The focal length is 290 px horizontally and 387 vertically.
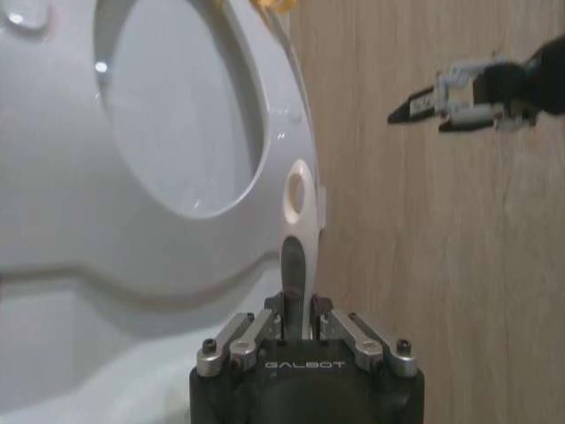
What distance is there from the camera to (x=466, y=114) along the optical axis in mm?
282

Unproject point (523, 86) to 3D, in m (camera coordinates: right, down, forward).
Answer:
(0.216, -0.084, 0.257)

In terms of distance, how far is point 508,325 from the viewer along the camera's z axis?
64.0cm

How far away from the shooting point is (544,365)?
1.986ft

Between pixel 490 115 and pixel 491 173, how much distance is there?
1.530 ft

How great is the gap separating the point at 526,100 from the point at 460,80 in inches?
2.39

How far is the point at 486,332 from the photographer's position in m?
0.664

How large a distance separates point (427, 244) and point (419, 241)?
2.2cm

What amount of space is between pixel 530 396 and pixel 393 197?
44.5 centimetres

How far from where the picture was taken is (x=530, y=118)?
11.03 inches

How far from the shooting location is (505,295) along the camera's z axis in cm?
64.5

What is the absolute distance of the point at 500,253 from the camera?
2.143 ft

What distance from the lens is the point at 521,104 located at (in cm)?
26.5

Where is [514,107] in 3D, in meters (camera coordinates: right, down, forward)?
(0.217, -0.073, 0.268)

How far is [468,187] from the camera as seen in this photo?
680 mm

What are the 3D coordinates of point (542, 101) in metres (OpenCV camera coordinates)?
(0.230, -0.074, 0.255)
